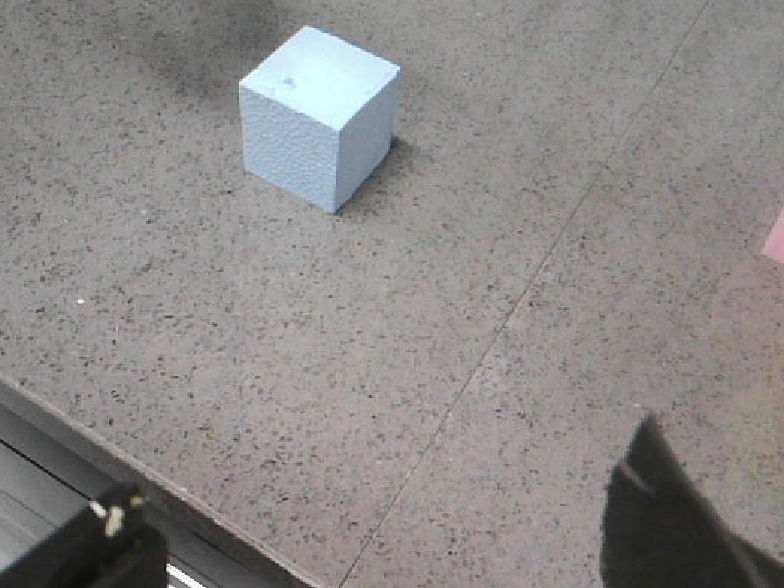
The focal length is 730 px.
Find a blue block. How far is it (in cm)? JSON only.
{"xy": [317, 103], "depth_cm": 36.2}
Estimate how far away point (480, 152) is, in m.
0.442
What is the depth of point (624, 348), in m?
0.370
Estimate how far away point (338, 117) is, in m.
0.357
